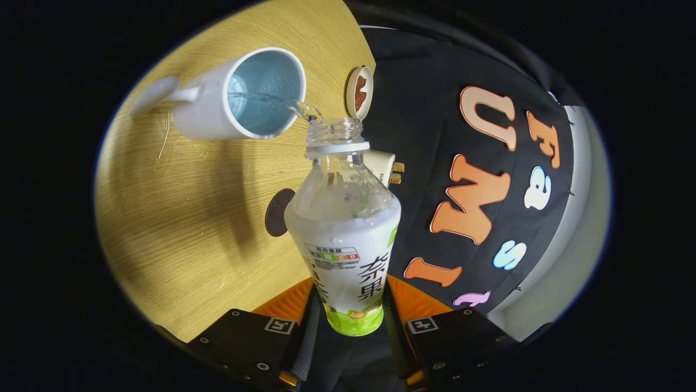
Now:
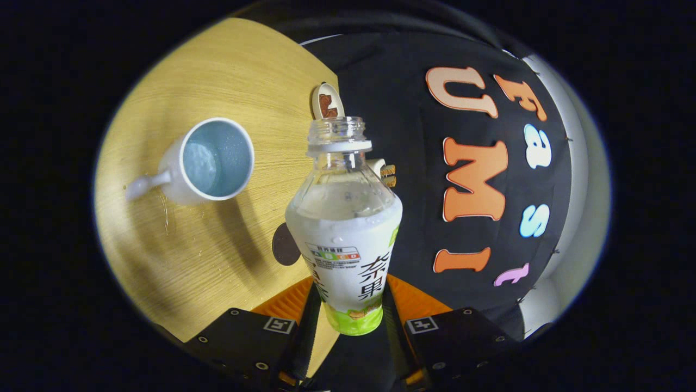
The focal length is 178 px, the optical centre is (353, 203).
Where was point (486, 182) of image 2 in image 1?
[480, 206]
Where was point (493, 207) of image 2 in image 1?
[478, 232]
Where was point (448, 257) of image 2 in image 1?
[421, 266]
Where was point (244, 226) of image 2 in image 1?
[243, 183]
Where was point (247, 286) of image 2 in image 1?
[227, 252]
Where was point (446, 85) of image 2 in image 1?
[477, 105]
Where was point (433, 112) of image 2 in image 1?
[455, 127]
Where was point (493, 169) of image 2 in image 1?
[491, 197]
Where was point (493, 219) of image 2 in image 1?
[474, 242]
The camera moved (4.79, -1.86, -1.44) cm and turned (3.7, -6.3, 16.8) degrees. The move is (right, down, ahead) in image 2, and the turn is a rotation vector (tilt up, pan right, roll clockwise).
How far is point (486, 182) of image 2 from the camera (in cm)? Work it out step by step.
In image 1: (480, 206)
Lens distortion: too large to triangulate
Depth by eye ≈ 55.8 cm
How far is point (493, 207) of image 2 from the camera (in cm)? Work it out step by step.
In image 1: (478, 232)
Lens distortion: too large to triangulate
Depth by eye ≈ 56.8 cm
